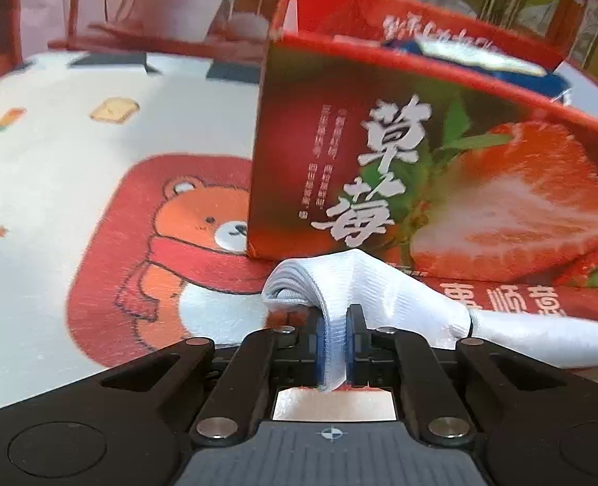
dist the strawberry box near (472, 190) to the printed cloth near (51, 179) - 27 centimeters
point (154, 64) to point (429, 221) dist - 38 centimeters
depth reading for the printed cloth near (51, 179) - 24 centimeters
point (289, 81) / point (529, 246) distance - 17 centimeters
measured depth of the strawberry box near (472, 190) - 18 centimeters
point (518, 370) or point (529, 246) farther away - point (529, 246)
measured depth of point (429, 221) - 20 centimeters
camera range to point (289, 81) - 15 centimeters
